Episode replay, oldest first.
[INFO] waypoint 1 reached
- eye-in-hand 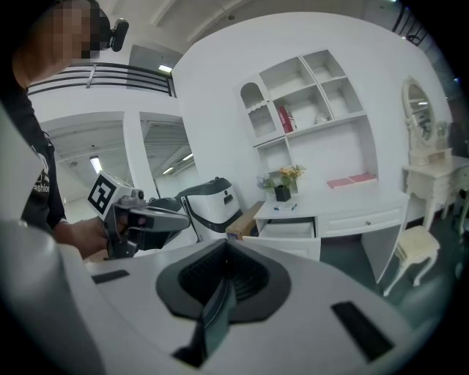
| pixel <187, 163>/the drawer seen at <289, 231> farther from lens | pixel <187, 163> |
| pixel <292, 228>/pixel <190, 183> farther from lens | pixel <190, 183> |
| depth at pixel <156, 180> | 5.85 m |
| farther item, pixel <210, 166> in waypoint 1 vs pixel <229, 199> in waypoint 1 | pixel <210, 166> in waypoint 1 |
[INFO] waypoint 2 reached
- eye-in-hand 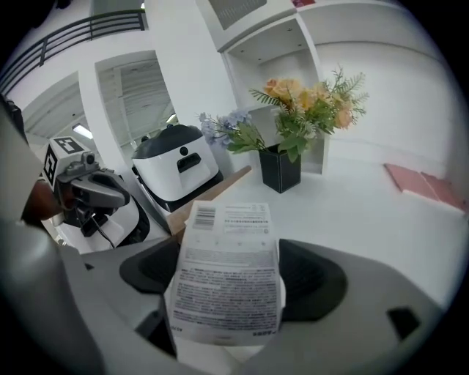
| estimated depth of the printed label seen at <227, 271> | 0.07 m |
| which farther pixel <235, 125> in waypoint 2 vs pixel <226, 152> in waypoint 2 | pixel <226, 152> in waypoint 2 |
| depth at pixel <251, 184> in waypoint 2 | 0.40 m |
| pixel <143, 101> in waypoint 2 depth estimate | 2.20 m |
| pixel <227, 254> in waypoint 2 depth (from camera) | 0.08 m |
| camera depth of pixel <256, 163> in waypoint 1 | 1.24 m |
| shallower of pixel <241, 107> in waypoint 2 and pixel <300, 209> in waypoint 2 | pixel <300, 209> in waypoint 2 |
